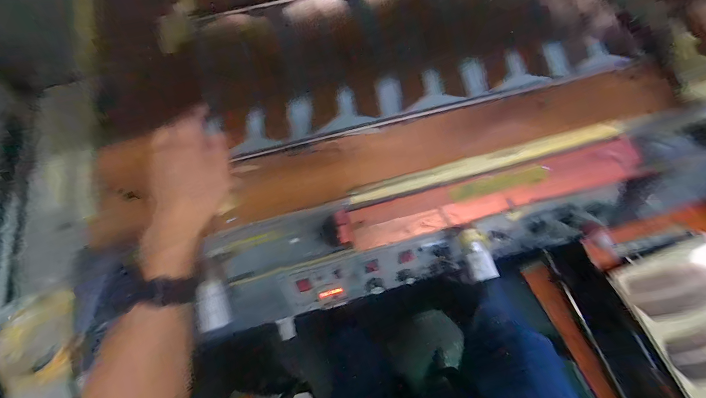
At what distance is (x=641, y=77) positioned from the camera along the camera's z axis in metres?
0.456

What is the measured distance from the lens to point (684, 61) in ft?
1.286

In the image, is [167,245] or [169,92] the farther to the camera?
[169,92]

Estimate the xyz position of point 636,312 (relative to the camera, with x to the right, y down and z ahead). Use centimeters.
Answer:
(59.8, 24.0, 63.4)

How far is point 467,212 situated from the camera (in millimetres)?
377

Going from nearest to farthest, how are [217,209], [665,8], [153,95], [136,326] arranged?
1. [136,326]
2. [217,209]
3. [665,8]
4. [153,95]

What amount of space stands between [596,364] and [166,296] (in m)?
1.059

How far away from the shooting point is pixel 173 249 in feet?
0.989

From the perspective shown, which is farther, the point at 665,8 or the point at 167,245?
the point at 665,8

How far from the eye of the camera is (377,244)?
367 millimetres

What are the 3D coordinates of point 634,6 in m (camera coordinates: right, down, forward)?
(0.418, -0.285, 0.445)

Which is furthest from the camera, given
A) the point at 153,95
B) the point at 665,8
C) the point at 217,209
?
the point at 153,95

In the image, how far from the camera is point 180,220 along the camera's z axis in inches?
12.32

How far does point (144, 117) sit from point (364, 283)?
0.501 metres

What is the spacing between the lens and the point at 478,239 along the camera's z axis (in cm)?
44.9

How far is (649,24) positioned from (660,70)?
0.222 ft

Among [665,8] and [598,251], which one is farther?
[598,251]

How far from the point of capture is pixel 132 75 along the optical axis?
0.526 meters

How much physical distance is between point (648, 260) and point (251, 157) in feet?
2.815

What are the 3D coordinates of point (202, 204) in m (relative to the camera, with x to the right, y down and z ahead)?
(-0.167, 0.006, 0.334)

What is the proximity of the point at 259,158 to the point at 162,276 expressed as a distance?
17.2 centimetres

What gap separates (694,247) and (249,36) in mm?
998

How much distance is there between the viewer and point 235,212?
367mm
